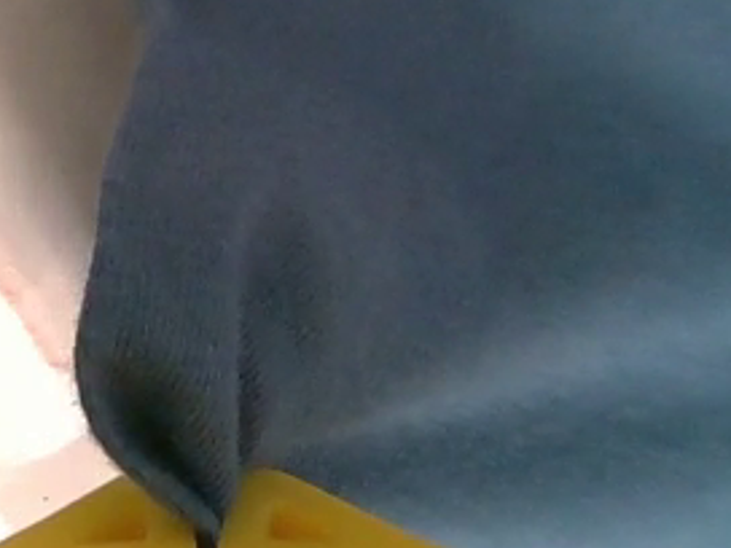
**Question:** I'd like the distance from the camera to the spot at pixel column 528, row 500. Use meters. Answer in JSON.
**Answer:** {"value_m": 0.173}

**Question:** Quick one: depth of the spot at pixel column 568, row 208 (meters)? Answer in JSON.
**Answer:** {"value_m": 0.149}

**Question:** Estimate how far from the lens the spot at pixel column 673, row 224 is. Use meters. Answer in JSON.
**Answer:** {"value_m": 0.154}

**Question:** Any idea how far the spot at pixel column 423, row 68 is from the spot at pixel column 568, row 208 (meters)? Answer in JSON.
**Answer:** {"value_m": 0.031}

**Question:** Looking at this photo, is the spot at pixel column 503, row 372 or the spot at pixel column 423, row 68 farther from where the picture was taken? Answer in JSON.
**Answer:** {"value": "spot at pixel column 503, row 372"}

